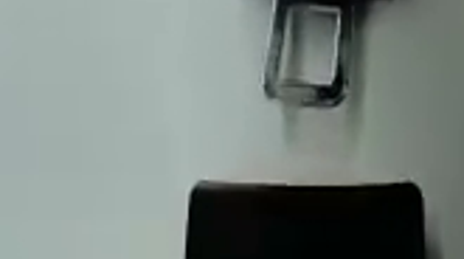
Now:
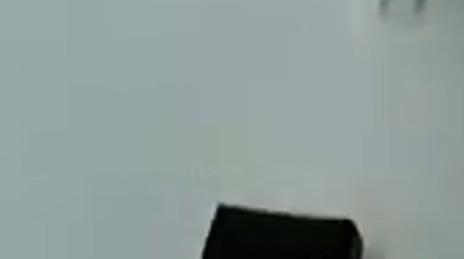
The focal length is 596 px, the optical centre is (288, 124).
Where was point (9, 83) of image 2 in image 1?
out of view
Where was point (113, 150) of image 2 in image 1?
out of view
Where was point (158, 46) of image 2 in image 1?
out of view
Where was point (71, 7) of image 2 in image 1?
out of view
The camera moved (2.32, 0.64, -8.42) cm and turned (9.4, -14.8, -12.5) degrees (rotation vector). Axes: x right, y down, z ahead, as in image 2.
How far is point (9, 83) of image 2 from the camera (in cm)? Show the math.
Match in image 1: out of view, so can't triangulate
Depth ≈ 31.4 cm
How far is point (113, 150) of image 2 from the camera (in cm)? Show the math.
Match in image 1: out of view, so can't triangulate
Depth ≈ 27.1 cm
